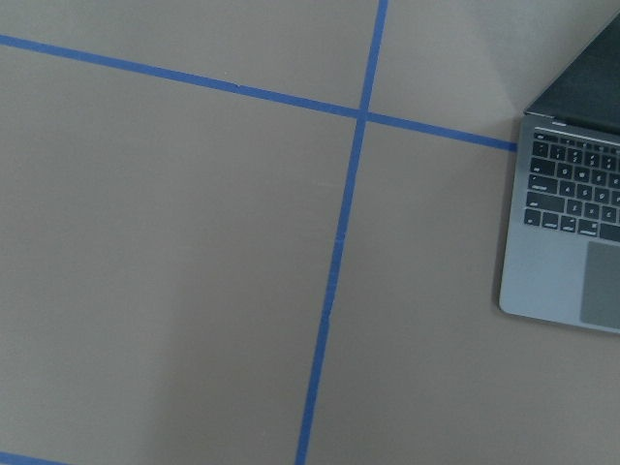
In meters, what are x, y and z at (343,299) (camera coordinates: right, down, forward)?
(0.034, 0.067, 0.458)

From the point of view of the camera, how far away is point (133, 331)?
1.457ft

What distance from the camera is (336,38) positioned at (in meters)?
0.486

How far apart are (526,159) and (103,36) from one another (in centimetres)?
46.6

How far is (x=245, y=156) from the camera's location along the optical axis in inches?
18.42

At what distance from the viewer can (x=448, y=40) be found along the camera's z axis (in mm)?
493

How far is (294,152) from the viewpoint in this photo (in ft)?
1.545

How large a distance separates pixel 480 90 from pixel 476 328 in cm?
25.5

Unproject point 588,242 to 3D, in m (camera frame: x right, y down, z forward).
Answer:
(0.291, 0.009, 0.469)

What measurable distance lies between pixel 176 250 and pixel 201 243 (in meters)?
0.026

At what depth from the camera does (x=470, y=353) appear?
458 millimetres

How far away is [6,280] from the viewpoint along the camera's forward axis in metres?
0.444

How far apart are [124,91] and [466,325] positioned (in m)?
0.429

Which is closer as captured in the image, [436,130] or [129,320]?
[129,320]

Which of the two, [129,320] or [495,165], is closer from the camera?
[129,320]

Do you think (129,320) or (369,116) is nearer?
(129,320)

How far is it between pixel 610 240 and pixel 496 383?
19.2 cm

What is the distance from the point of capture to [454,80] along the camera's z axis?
0.488 metres

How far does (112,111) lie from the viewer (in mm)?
466

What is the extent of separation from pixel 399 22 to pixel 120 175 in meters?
0.340

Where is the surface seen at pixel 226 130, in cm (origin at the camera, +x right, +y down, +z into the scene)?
(-8.7, -10.9, 47.0)
